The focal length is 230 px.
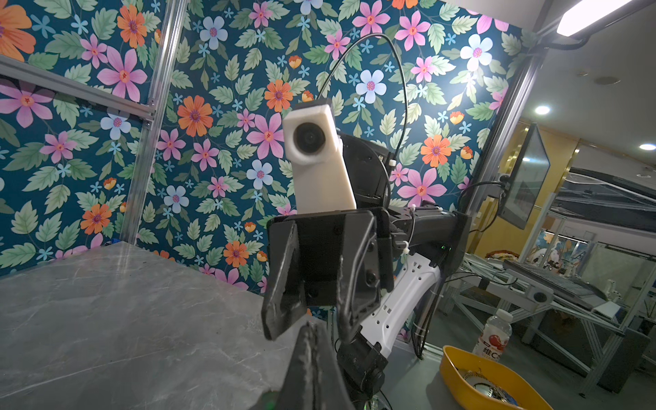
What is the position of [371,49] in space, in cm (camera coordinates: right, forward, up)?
(16.4, 66.4, 42.9)

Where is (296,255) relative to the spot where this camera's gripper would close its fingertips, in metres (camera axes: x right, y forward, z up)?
(-0.013, 0.072, 0.018)

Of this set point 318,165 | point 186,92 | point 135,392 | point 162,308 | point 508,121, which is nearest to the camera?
point 318,165

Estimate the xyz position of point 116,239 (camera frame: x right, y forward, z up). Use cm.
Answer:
(-65.6, 76.0, -10.0)

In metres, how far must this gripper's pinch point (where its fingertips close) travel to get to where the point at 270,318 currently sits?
0.029

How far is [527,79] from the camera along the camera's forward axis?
0.620 metres

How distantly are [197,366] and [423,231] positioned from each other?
1.560 feet

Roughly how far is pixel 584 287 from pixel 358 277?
0.821 metres

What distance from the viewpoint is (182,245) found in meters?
0.795

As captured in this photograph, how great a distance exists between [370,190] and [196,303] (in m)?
0.564

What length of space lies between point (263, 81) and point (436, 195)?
24.54 inches

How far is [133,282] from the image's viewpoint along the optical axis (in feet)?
1.935

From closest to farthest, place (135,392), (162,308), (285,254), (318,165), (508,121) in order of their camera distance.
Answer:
(285,254) < (318,165) < (135,392) < (162,308) < (508,121)

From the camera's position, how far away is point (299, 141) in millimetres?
165

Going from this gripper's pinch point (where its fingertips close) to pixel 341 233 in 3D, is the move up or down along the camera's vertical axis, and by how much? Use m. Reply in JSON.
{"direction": "up", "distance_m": 0.032}

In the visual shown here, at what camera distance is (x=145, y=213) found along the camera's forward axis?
0.792m

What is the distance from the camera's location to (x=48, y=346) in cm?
38.3

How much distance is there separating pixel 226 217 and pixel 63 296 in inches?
15.67

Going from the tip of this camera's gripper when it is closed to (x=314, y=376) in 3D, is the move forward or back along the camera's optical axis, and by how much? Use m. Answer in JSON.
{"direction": "back", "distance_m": 0.027}

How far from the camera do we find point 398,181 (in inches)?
27.89

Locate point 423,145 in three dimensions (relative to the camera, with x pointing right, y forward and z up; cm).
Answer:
(32.6, 68.8, 17.3)

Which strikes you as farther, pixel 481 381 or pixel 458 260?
pixel 481 381

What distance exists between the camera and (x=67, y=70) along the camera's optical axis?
498 mm

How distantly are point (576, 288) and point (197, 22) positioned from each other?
1209 mm

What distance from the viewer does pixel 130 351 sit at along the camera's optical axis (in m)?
0.425

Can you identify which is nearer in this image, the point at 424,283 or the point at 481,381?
the point at 424,283

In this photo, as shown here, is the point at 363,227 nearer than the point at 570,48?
Yes
